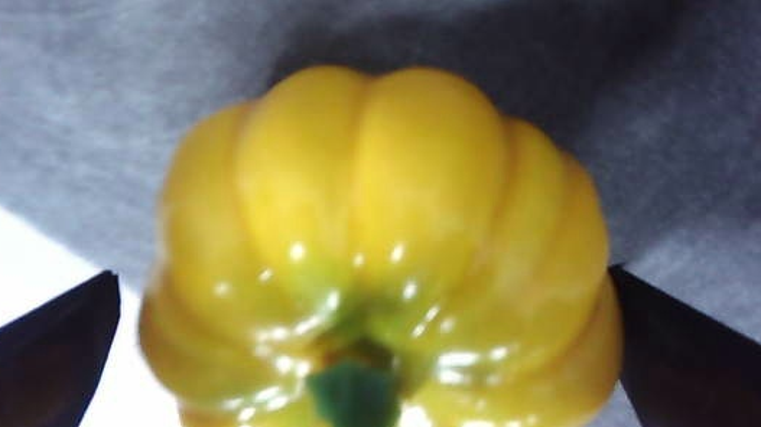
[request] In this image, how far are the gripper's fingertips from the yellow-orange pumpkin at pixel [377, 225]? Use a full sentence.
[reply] The straight-line distance between the gripper tips and the yellow-orange pumpkin at pixel [377, 225] is 4 centimetres.
